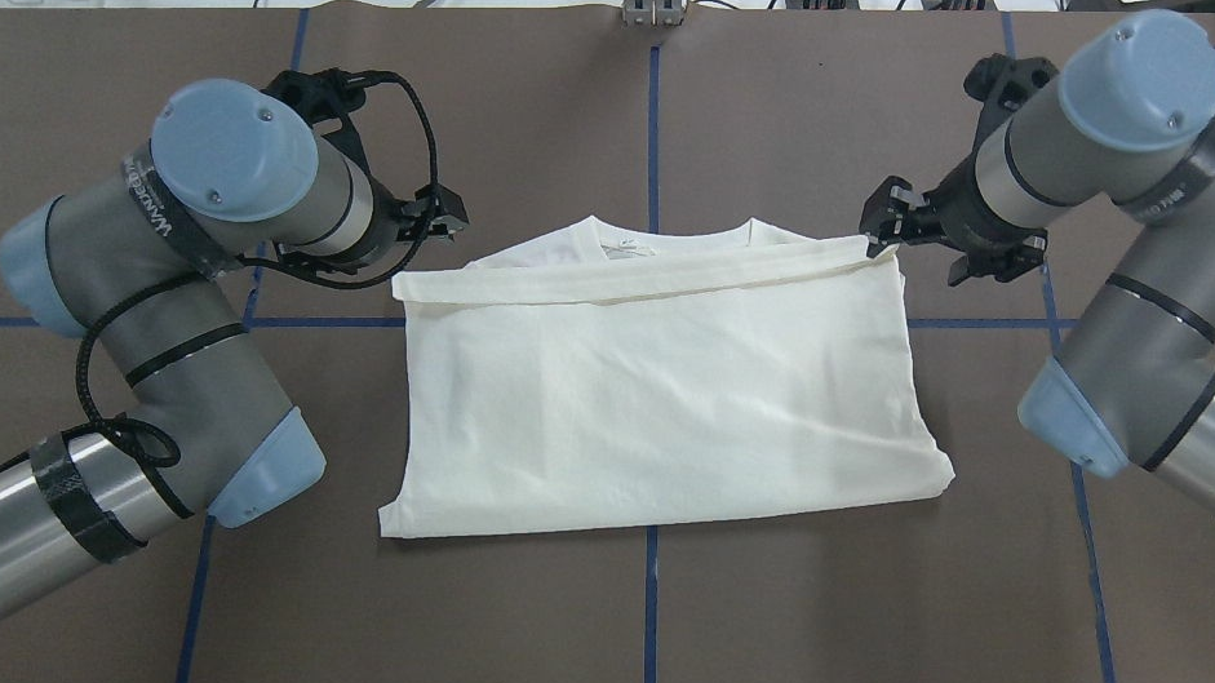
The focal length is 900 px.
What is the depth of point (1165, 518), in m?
0.828
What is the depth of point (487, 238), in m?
0.933
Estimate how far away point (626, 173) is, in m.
0.968
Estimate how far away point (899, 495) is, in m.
0.822
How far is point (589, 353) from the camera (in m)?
0.876
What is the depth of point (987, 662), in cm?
78.9
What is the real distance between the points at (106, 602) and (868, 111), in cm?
89.0
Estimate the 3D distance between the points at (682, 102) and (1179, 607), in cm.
70.5
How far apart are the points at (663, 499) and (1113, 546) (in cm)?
41.2
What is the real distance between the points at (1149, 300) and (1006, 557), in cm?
33.5
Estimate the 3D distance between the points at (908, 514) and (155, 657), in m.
0.678
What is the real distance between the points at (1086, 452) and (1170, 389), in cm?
6.0
